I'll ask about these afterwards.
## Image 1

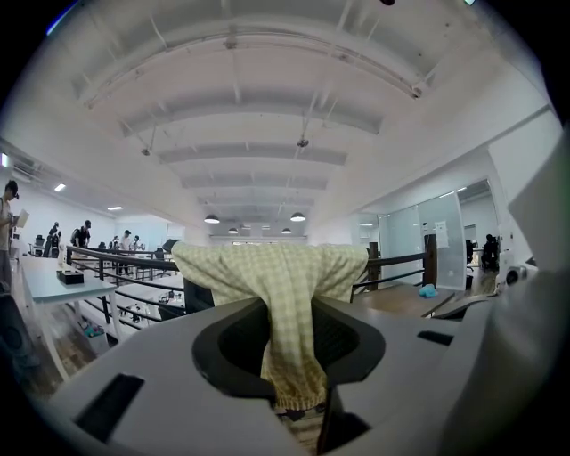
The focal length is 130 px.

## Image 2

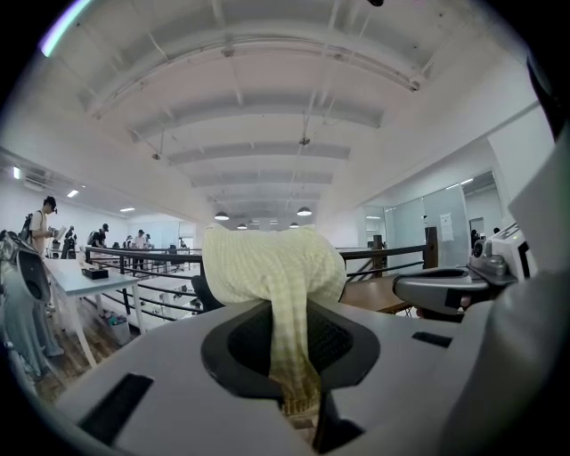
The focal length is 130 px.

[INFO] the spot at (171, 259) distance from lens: 1.12 m
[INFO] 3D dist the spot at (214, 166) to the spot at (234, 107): 2.13 m
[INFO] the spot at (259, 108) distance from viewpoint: 2.02 m
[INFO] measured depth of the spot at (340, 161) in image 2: 3.69 m
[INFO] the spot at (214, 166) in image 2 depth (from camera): 3.65 m
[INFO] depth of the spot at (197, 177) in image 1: 3.84 m
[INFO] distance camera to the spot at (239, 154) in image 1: 3.18 m
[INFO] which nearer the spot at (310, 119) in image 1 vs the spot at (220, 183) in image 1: The spot at (310, 119) in image 1
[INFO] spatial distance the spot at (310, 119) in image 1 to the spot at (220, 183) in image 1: 3.41 m
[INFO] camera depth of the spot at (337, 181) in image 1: 4.10 m
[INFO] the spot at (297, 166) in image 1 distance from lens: 3.77 m
